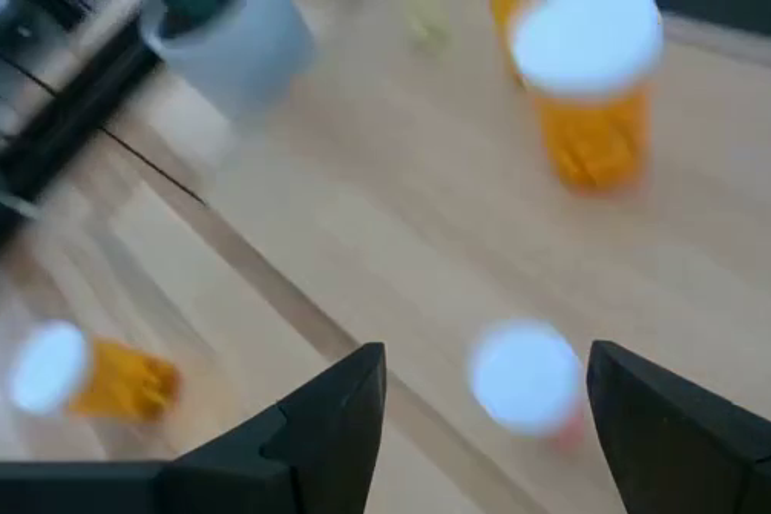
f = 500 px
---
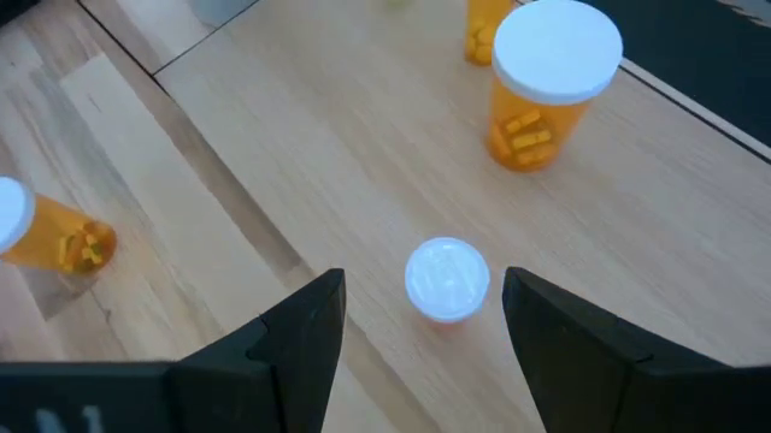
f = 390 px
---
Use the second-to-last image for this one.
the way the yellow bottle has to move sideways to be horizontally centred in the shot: left.
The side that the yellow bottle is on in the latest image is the left.
